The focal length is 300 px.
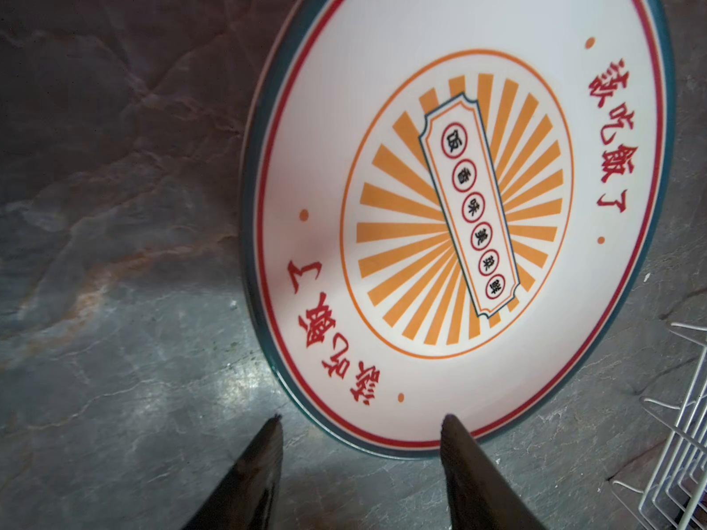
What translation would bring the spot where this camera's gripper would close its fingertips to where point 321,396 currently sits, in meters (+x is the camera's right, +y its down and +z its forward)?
(-0.014, -0.005, 0.017)

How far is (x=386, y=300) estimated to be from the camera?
0.127m

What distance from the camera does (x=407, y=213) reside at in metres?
0.118

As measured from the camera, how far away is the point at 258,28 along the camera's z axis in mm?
100

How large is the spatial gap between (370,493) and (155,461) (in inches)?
4.89

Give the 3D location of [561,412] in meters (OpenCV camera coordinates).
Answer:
(0.175, 0.116, 0.245)

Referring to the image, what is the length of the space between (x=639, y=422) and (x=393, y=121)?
41.4cm

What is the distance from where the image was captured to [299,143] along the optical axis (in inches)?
3.50

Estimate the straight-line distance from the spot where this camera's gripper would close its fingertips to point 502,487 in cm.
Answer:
4.3

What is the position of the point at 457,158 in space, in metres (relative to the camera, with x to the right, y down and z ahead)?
(0.042, -0.040, 0.119)

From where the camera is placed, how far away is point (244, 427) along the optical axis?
0.468ft

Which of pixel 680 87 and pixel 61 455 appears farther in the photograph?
pixel 680 87

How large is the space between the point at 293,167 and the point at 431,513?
249mm

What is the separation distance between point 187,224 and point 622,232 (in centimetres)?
20.7

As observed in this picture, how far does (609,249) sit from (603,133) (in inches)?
2.25

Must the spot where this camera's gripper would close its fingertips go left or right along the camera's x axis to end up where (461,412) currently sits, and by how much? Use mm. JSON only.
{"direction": "right", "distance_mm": 53}

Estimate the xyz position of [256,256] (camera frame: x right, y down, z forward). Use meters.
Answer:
(-0.028, -0.002, 0.089)

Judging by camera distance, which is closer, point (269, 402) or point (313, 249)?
point (313, 249)

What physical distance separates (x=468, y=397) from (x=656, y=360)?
270 millimetres

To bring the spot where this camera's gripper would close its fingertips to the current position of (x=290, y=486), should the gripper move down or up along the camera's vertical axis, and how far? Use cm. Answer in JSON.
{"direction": "down", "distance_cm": 6.2}

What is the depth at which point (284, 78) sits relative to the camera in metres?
0.080

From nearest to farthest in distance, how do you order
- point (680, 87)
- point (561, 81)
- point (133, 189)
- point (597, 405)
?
point (133, 189)
point (561, 81)
point (680, 87)
point (597, 405)

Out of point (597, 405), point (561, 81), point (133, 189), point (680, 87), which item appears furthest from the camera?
point (597, 405)

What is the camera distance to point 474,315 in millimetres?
148

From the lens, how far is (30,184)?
9.2cm

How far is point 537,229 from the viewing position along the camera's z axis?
5.77 inches
